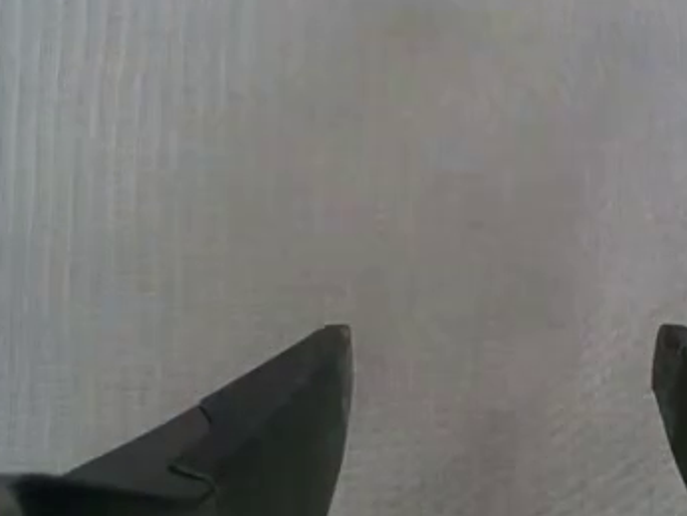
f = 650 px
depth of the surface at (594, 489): 0.12 meters.
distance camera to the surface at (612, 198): 0.11 meters.
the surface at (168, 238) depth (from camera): 0.13 meters.
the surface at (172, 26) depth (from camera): 0.12 meters.
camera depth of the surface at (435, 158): 0.12 meters.
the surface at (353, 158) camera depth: 0.12 meters.
